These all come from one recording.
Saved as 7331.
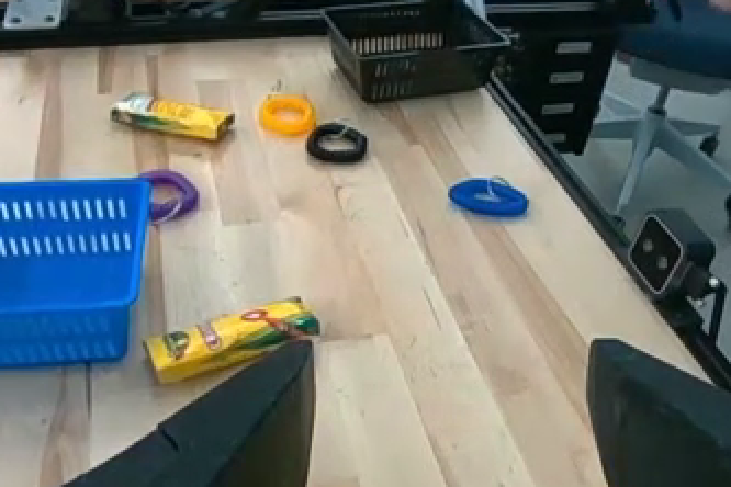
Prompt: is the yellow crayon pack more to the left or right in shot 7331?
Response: left

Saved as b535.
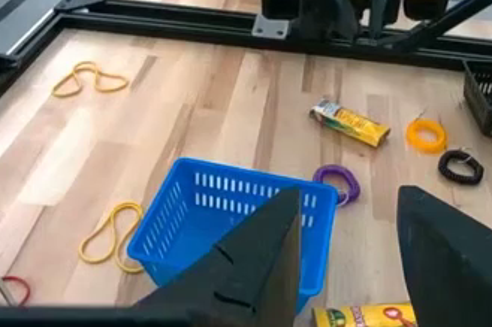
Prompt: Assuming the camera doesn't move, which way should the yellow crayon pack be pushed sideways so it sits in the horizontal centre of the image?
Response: left

